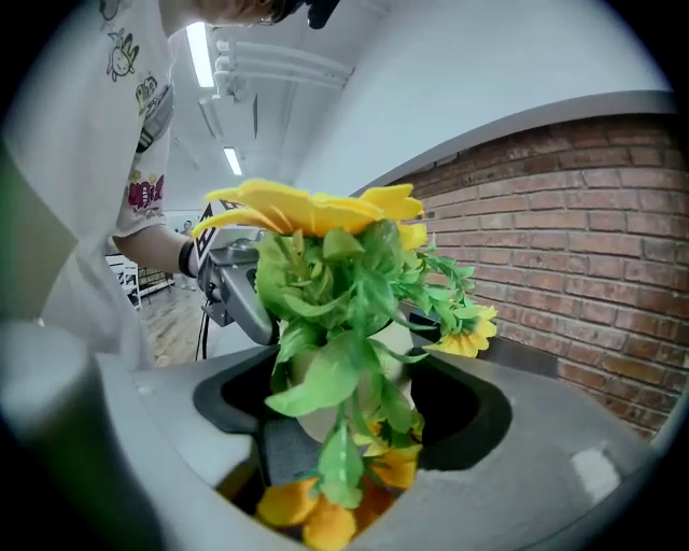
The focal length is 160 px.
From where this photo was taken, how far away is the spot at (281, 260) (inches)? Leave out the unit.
3.0
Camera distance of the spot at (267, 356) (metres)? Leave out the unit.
0.068
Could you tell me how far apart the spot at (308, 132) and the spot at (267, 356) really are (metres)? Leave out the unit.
3.325
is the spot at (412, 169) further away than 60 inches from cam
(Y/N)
N
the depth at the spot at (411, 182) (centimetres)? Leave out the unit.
73.9
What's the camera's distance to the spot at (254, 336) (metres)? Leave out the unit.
0.115
